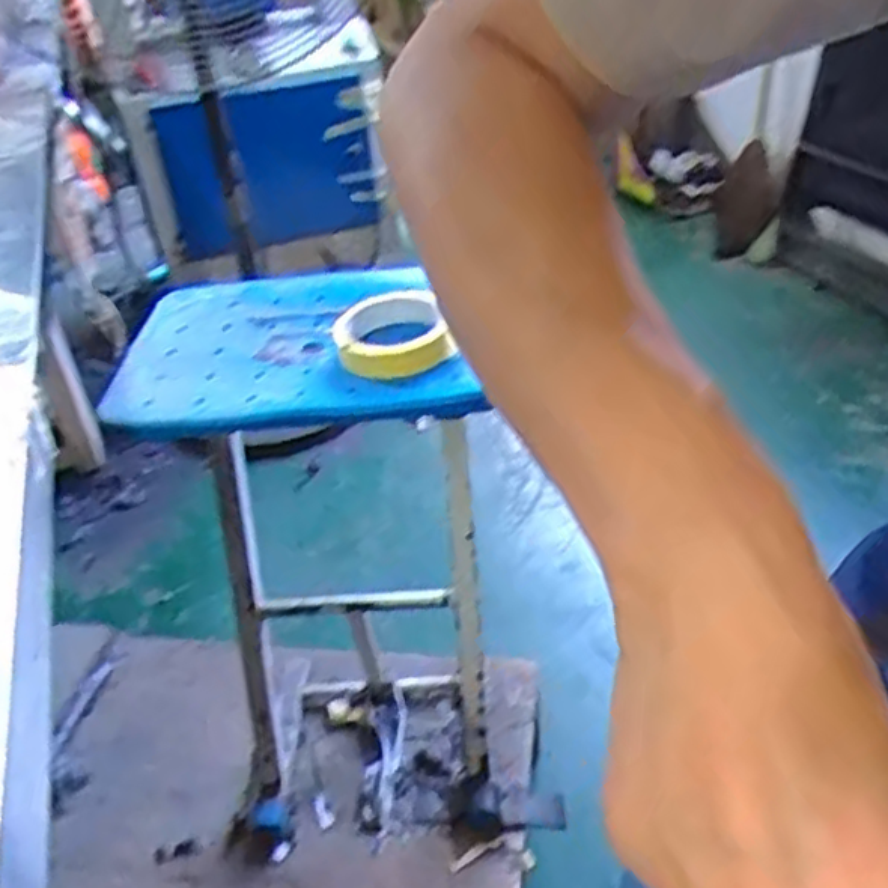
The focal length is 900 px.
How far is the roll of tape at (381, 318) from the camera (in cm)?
72.8
